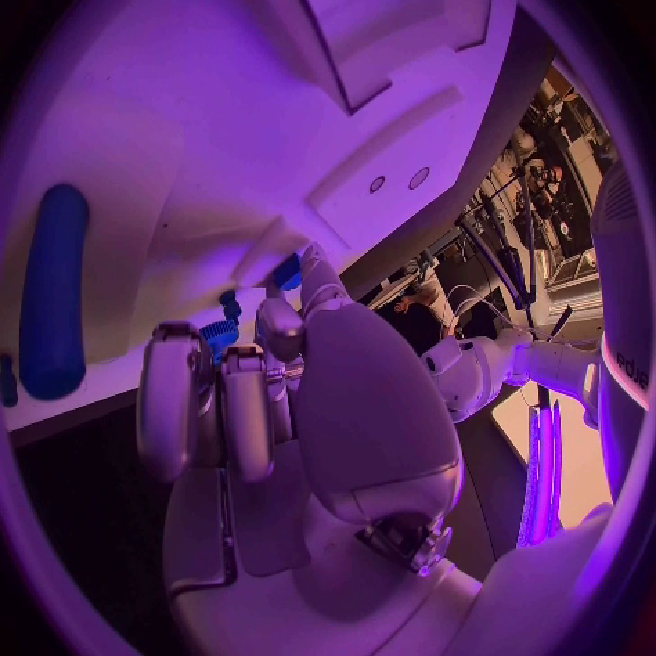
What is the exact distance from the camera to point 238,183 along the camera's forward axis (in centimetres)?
6.5

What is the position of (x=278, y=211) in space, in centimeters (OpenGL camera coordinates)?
(-2.7, 5.2, -9.4)

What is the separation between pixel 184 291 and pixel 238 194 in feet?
0.201

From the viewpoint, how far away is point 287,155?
0.222 feet

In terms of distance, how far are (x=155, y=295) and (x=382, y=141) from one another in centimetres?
14.4

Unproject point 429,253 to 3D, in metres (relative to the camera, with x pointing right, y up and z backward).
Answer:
(0.664, 0.385, -1.079)

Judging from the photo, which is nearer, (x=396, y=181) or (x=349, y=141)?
(x=349, y=141)

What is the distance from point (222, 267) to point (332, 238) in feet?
0.304

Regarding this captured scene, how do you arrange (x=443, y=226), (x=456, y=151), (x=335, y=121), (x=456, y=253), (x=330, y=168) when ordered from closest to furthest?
(x=335, y=121) → (x=330, y=168) → (x=456, y=151) → (x=443, y=226) → (x=456, y=253)

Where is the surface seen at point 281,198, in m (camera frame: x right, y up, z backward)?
(-0.024, 0.055, -0.088)

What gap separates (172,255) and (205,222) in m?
0.022

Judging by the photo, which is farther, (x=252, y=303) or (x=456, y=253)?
(x=456, y=253)

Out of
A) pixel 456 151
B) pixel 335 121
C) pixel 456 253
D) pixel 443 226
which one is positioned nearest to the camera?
pixel 335 121

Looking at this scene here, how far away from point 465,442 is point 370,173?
8.291ft

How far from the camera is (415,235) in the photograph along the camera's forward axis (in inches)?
12.98

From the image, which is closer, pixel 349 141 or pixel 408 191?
pixel 349 141

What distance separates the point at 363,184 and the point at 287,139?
0.056 metres

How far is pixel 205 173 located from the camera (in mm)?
52

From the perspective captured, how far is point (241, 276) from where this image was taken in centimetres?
11.3

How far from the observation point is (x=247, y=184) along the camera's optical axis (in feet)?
0.224

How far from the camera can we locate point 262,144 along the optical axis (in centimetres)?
5.7

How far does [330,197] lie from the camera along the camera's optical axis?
97 mm

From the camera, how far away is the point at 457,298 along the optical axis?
1171mm
